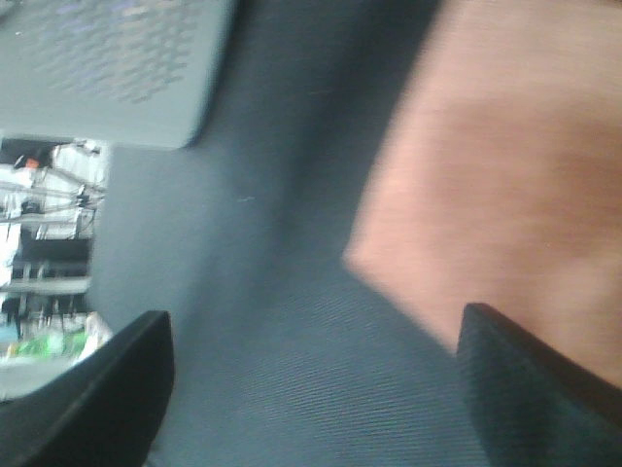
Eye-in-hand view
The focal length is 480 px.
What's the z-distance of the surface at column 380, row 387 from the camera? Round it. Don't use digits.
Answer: twenty-two centimetres
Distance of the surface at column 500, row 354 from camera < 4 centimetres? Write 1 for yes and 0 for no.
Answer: 0
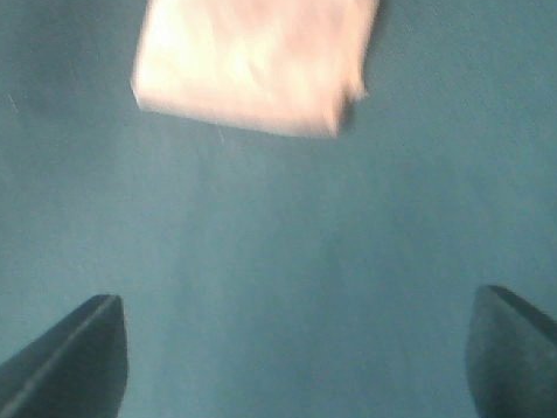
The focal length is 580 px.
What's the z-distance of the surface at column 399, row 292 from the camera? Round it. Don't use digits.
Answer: forty-one centimetres
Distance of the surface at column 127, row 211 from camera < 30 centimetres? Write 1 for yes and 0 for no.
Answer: 0
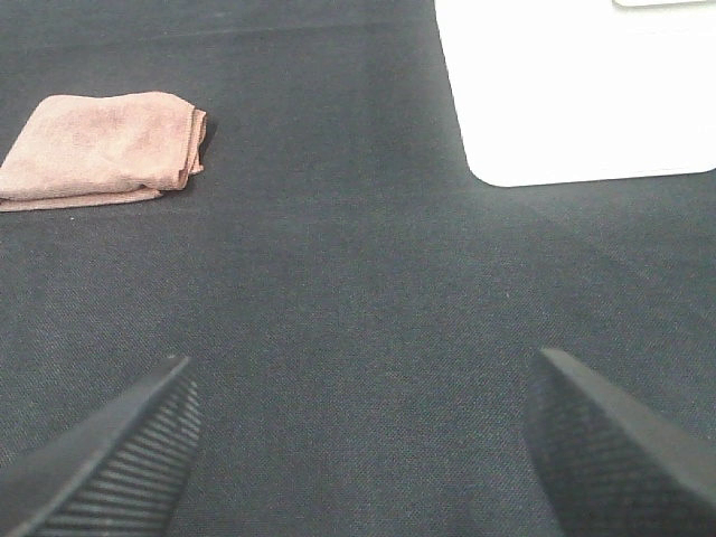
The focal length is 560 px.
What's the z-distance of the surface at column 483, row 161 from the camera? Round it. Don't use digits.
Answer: fifty centimetres
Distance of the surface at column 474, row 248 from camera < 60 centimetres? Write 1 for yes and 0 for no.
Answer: 1
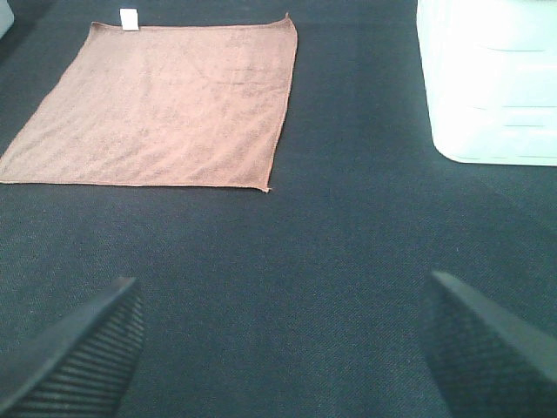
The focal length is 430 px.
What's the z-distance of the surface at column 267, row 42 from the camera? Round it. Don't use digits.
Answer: sixty-five centimetres
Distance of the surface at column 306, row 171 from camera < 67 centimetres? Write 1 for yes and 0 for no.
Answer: 1
